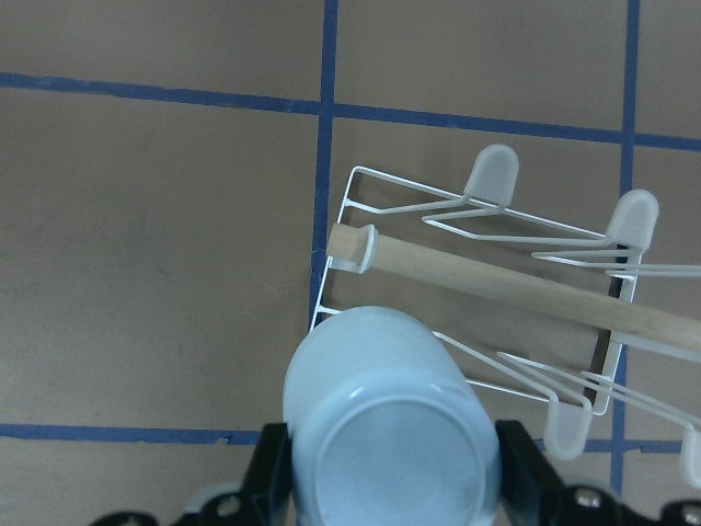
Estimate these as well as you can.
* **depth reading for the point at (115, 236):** 35.3 cm
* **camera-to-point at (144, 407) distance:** 35.4 cm
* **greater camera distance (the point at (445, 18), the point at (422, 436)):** The point at (445, 18)
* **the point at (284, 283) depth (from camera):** 36.6 cm
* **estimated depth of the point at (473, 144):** 38.3 cm
